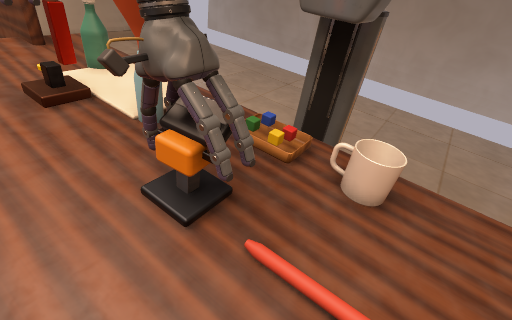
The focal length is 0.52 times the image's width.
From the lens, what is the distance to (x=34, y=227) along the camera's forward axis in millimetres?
370

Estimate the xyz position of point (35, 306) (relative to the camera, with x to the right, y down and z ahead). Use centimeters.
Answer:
(-23.7, 15.8, 29.3)

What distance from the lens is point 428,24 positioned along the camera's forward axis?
337.5 cm

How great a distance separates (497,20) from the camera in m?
3.01

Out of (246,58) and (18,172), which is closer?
(18,172)

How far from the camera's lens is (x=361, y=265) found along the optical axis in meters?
0.40

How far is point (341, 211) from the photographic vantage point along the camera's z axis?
0.48 meters

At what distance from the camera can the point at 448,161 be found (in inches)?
90.48

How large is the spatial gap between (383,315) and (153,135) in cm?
41.4

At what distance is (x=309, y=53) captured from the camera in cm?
440.6

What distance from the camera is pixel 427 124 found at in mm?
2909

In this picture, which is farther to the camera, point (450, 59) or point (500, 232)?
point (450, 59)

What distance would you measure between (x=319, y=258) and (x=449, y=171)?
7.502ft

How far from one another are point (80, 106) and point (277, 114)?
80.51 inches

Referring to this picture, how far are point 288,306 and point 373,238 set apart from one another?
0.19 meters

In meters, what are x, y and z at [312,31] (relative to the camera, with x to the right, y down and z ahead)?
(0.881, -2.004, 4.240)

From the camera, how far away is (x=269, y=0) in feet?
14.59

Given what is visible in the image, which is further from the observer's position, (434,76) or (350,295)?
(434,76)

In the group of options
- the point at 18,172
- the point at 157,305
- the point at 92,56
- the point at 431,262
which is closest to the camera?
the point at 157,305

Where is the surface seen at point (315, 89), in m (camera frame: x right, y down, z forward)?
(0.260, -0.309, 1.190)

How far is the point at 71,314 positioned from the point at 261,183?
0.33m

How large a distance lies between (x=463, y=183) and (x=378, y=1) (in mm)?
1852

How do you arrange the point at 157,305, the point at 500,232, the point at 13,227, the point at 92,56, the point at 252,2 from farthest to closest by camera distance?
the point at 252,2 > the point at 92,56 > the point at 500,232 > the point at 13,227 > the point at 157,305
